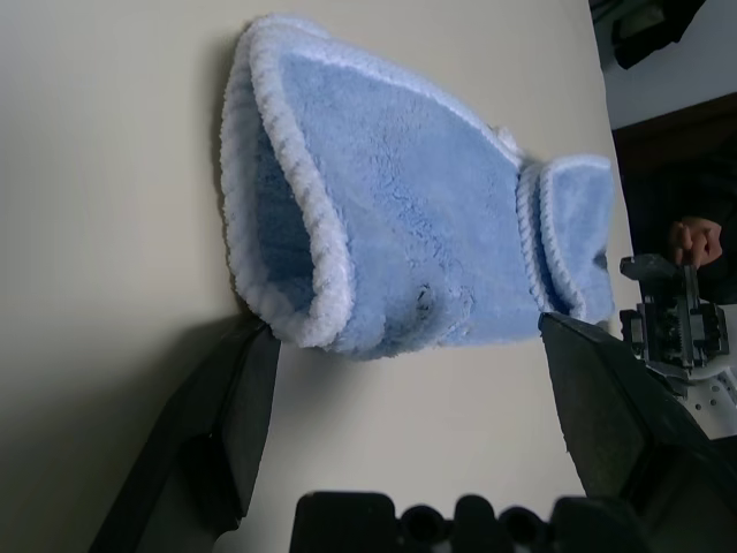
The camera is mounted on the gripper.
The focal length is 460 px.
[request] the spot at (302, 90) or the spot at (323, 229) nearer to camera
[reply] the spot at (323, 229)
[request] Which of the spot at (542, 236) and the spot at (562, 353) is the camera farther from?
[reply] the spot at (542, 236)
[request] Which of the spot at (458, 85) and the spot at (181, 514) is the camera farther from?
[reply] the spot at (458, 85)
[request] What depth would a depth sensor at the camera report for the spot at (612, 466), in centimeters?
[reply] around 8.4cm
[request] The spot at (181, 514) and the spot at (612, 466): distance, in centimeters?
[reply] around 7.6cm
